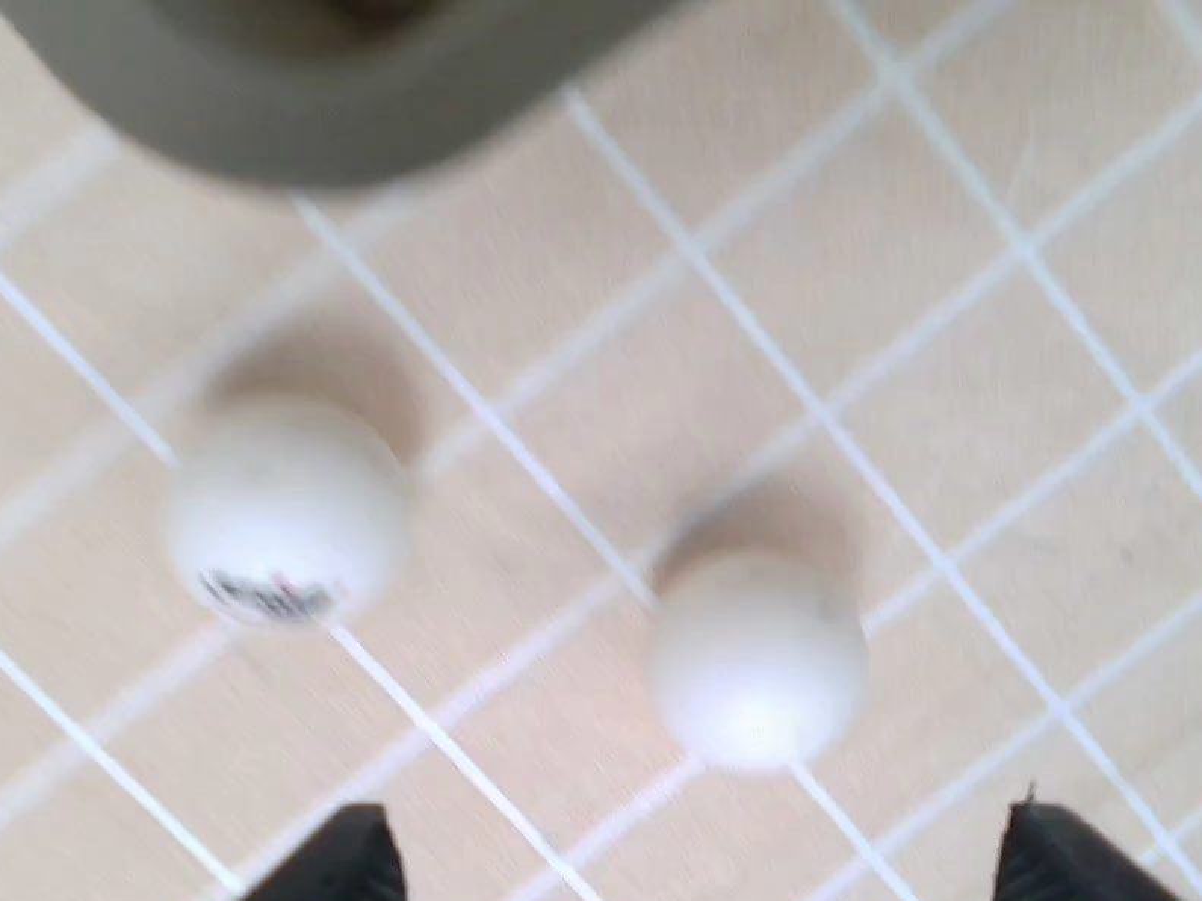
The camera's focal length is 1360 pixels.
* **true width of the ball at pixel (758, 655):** 3.7 cm
